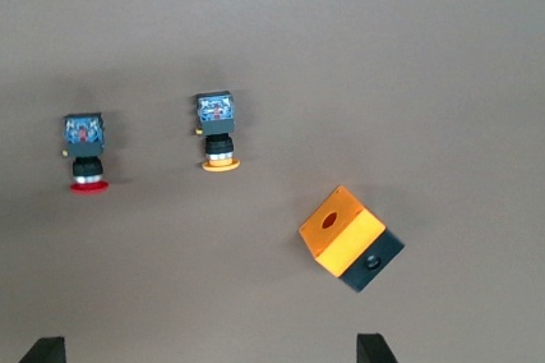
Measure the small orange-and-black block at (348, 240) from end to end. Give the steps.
Real span ~ 9.3 cm
Edges: (317, 211), (380, 270)
Apparent span = sqrt((380 - 317)**2 + (270 - 211)**2) = 86 px
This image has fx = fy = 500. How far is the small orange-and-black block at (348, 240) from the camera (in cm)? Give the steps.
Depth = focal length * real span / apparent span = 500 * 9.3 / 86 = 54.1 cm
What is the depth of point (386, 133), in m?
0.548
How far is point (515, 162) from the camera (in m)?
0.582
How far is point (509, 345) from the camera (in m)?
0.667
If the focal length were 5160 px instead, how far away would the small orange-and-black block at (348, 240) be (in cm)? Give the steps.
Depth = focal length * real span / apparent span = 5160 * 9.3 / 86 = 558.0 cm
